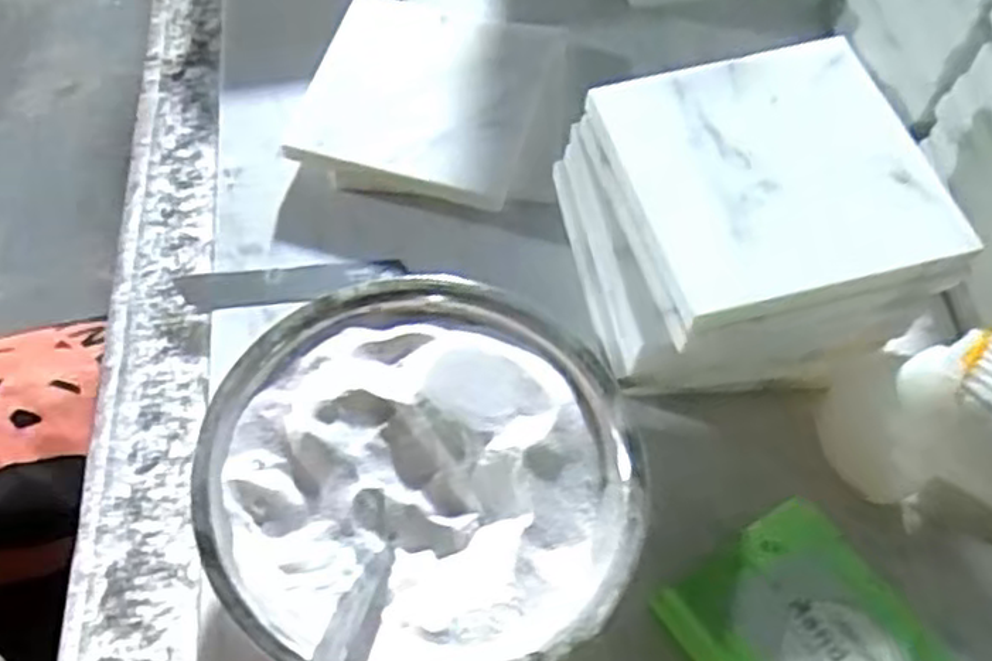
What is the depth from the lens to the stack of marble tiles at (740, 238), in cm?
34.0
